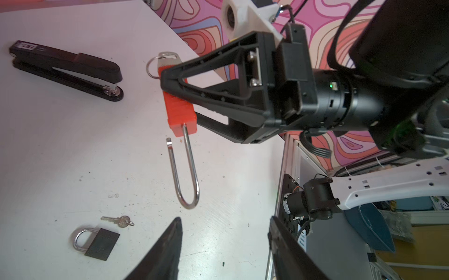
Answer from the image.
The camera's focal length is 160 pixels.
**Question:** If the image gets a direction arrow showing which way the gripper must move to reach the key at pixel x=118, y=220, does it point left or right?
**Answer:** Left

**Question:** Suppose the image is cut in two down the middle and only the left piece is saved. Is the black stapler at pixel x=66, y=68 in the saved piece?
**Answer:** Yes

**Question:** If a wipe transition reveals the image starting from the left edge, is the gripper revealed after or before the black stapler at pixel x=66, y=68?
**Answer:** After

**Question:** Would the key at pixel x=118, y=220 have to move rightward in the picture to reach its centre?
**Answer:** Yes

